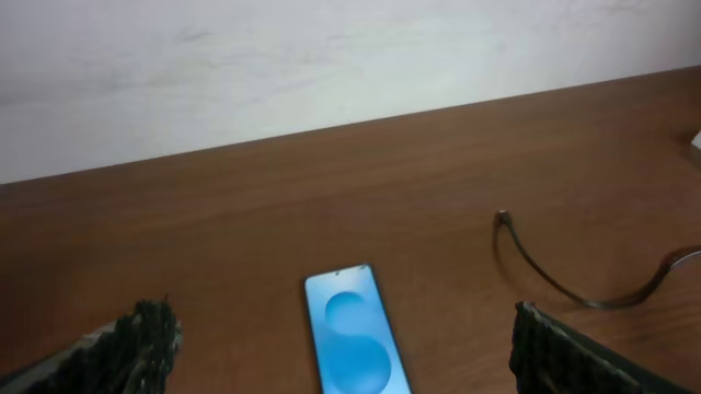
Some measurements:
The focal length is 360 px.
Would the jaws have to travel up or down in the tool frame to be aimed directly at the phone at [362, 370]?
Down
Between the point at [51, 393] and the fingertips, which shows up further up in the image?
The fingertips
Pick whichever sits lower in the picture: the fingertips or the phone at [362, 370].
The phone at [362, 370]
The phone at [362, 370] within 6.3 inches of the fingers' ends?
No
